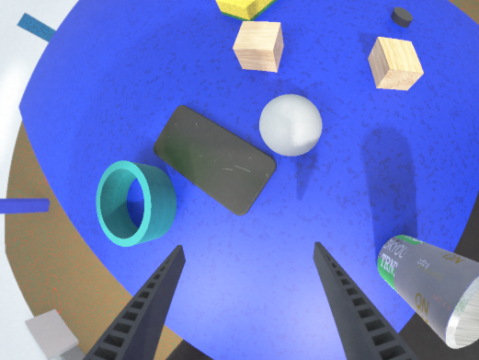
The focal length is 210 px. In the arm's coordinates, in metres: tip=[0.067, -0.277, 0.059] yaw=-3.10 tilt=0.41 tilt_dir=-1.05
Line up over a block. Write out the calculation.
Block: pixel (259, 45)
Going straight down, the gripper lands at: (262, 236)
Gap right in the image ≈ 0.010 m
Gap up in the image ≈ 0.190 m
Image right, in the arm's axes = (cos(yaw), sin(yaw)) = (cos(-3.10), sin(-3.10)) = (-0.999, -0.042)
Image up, in the arm's axes = (-sin(yaw), cos(yaw)) = (0.042, -0.999)
Move = gap right · image right + gap up · image up = 0.010 · (-0.999, -0.042) + 0.190 · (0.042, -0.999) = (-0.002, -0.190) m
New position = tip + move = (0.067, -0.277) + (-0.002, -0.190) = (0.065, -0.467) m
Length of the move = √((-0.002)² + (-0.190)²) = 0.190 m
Lined up before the move (within 0.02 m)? 0.190 ≥ 0.02, so no
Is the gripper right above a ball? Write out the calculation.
Ball: pixel (290, 125)
Going straight down, the gripper lands at: (262, 236)
Gap right in the image ≈ 0.033 m
Gap up in the image ≈ 0.095 m
Image right, in the arm's axes = (cos(yaw), sin(yaw)) = (cos(-3.10), sin(-3.10)) = (-0.999, -0.042)
Image up, in the arm's axes = (-sin(yaw), cos(yaw)) = (0.042, -0.999)
Move = gap right · image right + gap up · image up = 0.033 · (-0.999, -0.042) + 0.095 · (0.042, -0.999) = (-0.029, -0.096) m
New position = tip + move = (0.067, -0.277) + (-0.029, -0.096) = (0.038, -0.373) m
Length of the move = √((-0.029)² + (-0.096)²) = 0.100 m
Lined up (within 0.02 m)? 0.100 ≥ 0.02, so no
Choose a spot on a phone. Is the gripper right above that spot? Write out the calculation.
Phone: pixel (214, 159)
Going straight down, the gripper lands at: (262, 236)
Gap right in the image ≈ -0.048 m
Gap up in the image ≈ 0.080 m
Image right, in the arm's axes = (cos(yaw), sin(yaw)) = (cos(-3.10), sin(-3.10)) = (-0.999, -0.042)
Image up, in the arm's axes = (-sin(yaw), cos(yaw)) = (0.042, -0.999)
Move = gap right · image right + gap up · image up = -0.048 · (-0.999, -0.042) + 0.080 · (0.042, -0.999) = (0.051, -0.078) m
New position = tip + move = (0.067, -0.277) + (0.051, -0.078) = (0.118, -0.355) m
Length of the move = √(0.051² + (-0.078)²) = 0.093 m
Lined up (within 0.02 m)? 0.093 ≥ 0.02, so no
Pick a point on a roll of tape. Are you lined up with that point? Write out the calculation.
Roll of tape: pixel (117, 203)
Going straight down, the gripper lands at: (262, 236)
Gap right in the image ≈ -0.185 m
Gap up in the image ≈ 0.037 m
Image right, in the arm's axes = (cos(yaw), sin(yaw)) = (cos(-3.10), sin(-3.10)) = (-0.999, -0.042)
Image up, in the arm's axes = (-sin(yaw), cos(yaw)) = (0.042, -0.999)
Move = gap right · image right + gap up · image up = -0.185 · (-0.999, -0.042) + 0.037 · (0.042, -0.999) = (0.186, -0.029) m
New position = tip + move = (0.067, -0.277) + (0.186, -0.029) = (0.253, -0.306) m
Length of the move = √(0.186² + (-0.029)²) = 0.188 m
Lined up (within 0.02 m)? 0.188 ≥ 0.02, so no
